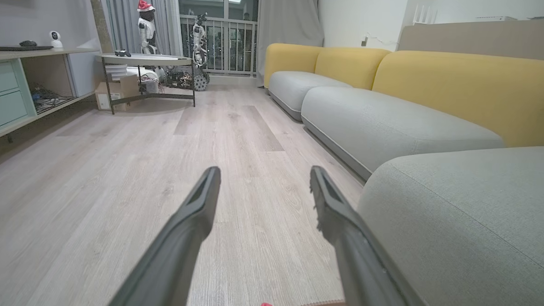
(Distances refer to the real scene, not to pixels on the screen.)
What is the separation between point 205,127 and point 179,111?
1.725ft

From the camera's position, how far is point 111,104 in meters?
1.809

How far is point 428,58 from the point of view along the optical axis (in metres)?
1.417

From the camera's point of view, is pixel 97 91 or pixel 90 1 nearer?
pixel 97 91

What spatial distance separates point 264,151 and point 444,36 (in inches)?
61.60

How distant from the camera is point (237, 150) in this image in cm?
142.5

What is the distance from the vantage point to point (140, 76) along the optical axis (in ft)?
8.102

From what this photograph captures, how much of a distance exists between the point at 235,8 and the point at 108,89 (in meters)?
2.622

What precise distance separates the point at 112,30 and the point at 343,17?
2940 mm

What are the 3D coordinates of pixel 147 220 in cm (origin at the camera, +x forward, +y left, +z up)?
(82.5, 45.7, -24.8)

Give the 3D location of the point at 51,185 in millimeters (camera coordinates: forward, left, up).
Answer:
(960, 977, -147)

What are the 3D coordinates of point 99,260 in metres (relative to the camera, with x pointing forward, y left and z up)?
(0.658, 0.513, -0.322)

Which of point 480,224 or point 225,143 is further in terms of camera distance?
point 225,143

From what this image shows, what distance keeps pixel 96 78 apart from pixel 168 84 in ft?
4.264

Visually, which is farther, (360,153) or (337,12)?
(337,12)

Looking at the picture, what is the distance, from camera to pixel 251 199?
98.0cm

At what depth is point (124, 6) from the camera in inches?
106.02

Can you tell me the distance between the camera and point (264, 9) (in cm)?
329.4

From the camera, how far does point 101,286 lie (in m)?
0.590

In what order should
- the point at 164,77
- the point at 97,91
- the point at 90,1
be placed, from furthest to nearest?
the point at 164,77, the point at 90,1, the point at 97,91

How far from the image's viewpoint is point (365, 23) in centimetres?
243.5

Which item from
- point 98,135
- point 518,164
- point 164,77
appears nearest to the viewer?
point 518,164

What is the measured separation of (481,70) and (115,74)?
250.8 cm
